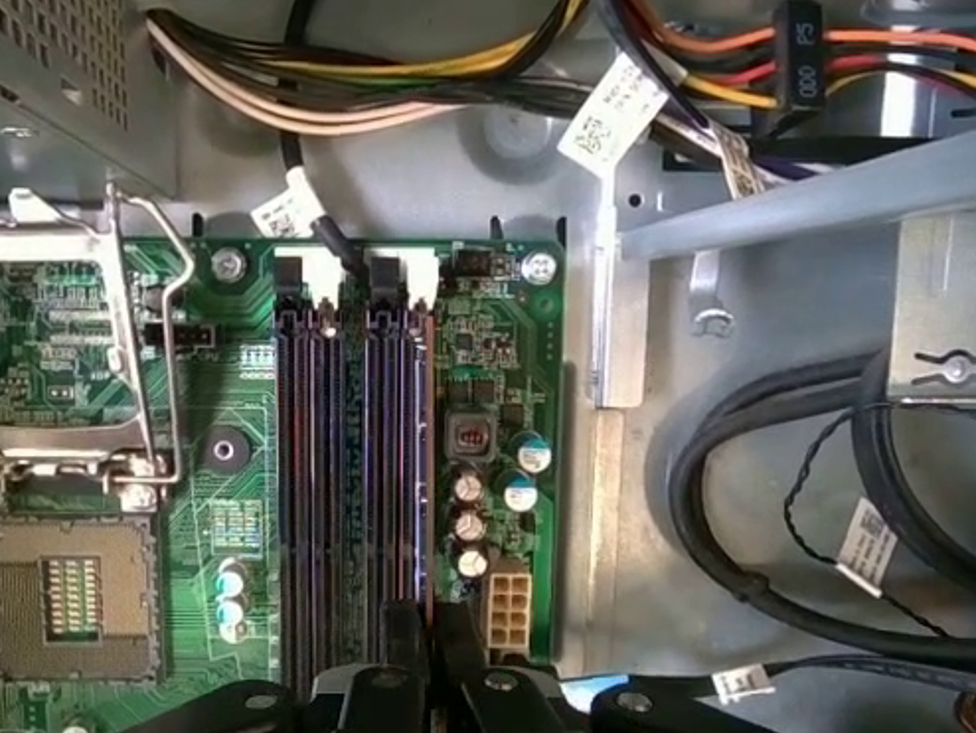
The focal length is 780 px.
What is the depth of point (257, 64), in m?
0.168
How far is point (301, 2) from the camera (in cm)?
17.9
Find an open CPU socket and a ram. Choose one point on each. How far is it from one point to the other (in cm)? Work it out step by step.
Open CPU socket: at (68, 587), depth ≈ 18.9 cm
Ram: at (421, 459), depth ≈ 17.5 cm
Difference in the image plane ≈ 9.1 cm
Depth difference = 18.9 - 17.5 = 1.4 cm
Distance = sqrt(difference in the image plane^2 + depth difference^2) = sqrt(9.1^2 + 1.4^2) = 9.2 cm
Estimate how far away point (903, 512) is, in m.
0.175
